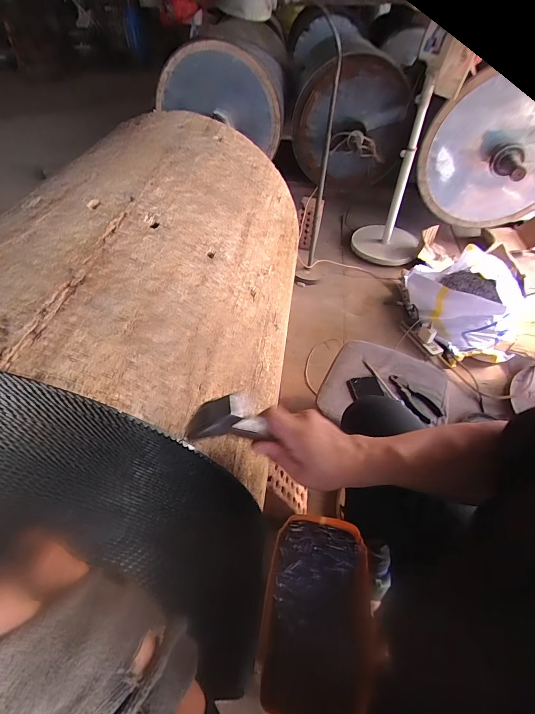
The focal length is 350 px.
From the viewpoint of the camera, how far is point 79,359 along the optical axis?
34.9cm

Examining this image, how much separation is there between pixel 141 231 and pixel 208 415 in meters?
0.311

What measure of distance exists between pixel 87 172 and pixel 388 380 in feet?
2.542

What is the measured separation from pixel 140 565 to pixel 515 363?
4.253 feet

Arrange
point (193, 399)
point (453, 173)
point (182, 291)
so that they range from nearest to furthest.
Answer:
point (193, 399) < point (182, 291) < point (453, 173)

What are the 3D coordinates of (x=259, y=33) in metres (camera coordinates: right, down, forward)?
(-0.036, -1.384, 1.502)

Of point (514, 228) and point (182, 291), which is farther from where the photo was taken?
point (514, 228)

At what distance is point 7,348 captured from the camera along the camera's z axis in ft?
1.082

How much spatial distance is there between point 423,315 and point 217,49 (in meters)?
1.238

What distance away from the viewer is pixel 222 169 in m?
0.688

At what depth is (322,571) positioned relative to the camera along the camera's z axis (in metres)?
0.469

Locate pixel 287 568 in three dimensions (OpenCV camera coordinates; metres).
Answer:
(0.027, 0.282, 0.466)

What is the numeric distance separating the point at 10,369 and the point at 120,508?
0.527 feet

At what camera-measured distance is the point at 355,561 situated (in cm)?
47.8

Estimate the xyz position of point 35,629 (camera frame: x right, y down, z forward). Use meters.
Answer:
(-0.121, 0.142, 0.183)

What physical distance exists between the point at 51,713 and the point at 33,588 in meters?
0.060

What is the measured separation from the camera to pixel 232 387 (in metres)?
0.467

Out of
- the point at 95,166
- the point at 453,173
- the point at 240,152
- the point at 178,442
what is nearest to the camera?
the point at 178,442

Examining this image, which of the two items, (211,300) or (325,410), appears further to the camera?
(325,410)

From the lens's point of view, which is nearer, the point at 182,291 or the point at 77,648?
the point at 77,648

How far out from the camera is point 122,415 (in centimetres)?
33.8

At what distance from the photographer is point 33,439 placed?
28.7 cm

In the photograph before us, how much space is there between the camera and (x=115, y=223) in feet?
1.587
